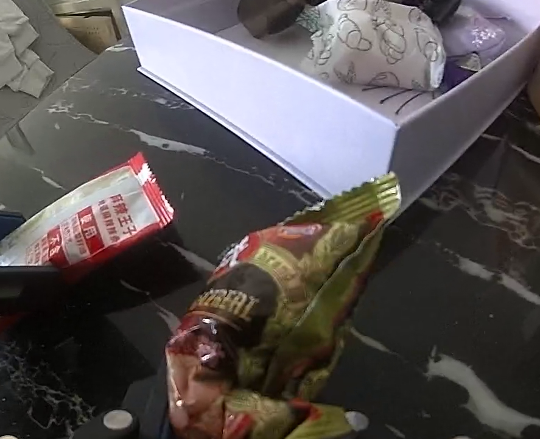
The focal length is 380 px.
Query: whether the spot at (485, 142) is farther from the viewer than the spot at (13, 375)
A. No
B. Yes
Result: B. Yes
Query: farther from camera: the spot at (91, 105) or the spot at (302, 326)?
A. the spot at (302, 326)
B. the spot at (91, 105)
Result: B. the spot at (91, 105)
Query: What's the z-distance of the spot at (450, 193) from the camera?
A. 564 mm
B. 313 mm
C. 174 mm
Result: C. 174 mm
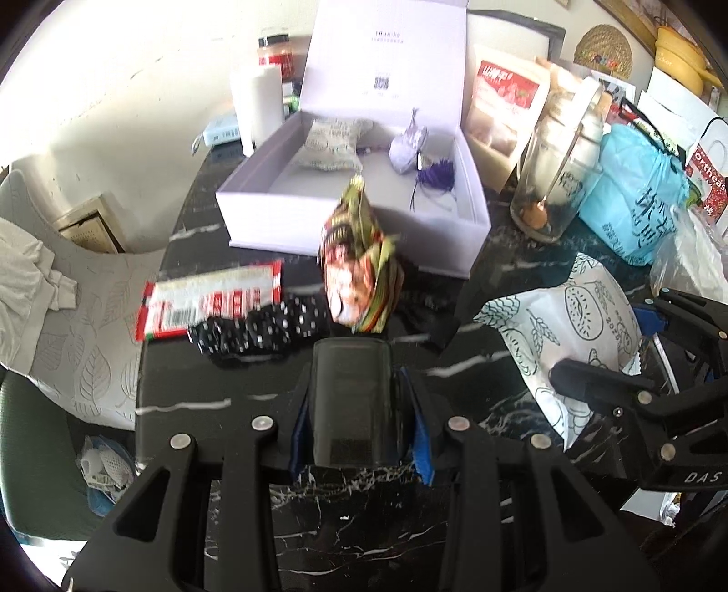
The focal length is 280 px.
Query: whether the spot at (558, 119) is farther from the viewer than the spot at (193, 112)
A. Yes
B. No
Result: B. No
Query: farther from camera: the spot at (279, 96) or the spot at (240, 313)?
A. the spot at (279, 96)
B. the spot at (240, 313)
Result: A. the spot at (279, 96)
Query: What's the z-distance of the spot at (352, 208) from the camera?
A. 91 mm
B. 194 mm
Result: B. 194 mm
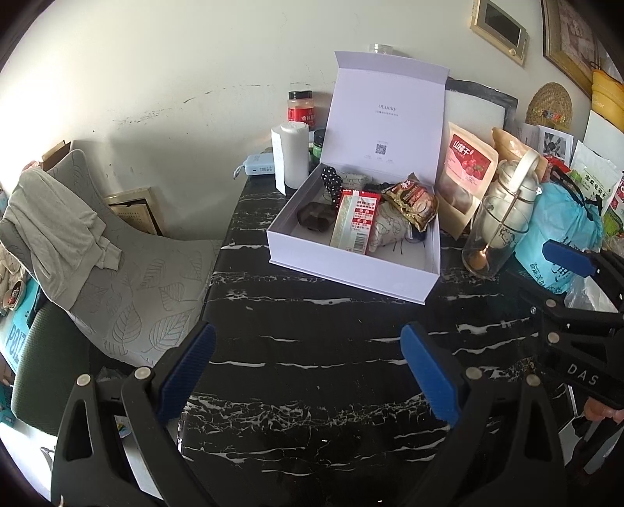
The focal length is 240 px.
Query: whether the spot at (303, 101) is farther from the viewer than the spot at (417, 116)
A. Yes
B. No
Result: A. Yes
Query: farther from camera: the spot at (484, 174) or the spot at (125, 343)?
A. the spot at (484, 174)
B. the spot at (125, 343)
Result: B. the spot at (125, 343)
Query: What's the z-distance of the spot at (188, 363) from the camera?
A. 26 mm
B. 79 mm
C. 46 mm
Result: B. 79 mm
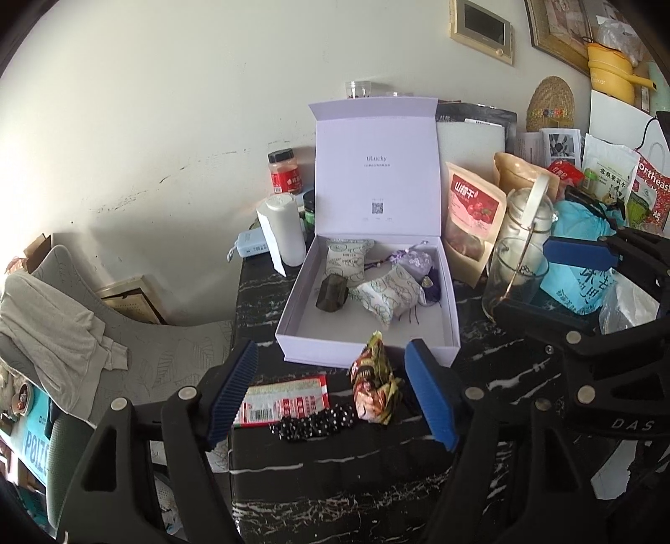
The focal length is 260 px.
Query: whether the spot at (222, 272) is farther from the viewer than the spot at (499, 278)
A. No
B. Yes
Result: B. Yes
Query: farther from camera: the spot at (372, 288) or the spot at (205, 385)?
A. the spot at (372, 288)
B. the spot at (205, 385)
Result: A. the spot at (372, 288)
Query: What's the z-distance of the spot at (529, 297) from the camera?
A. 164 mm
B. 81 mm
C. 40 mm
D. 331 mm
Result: D. 331 mm
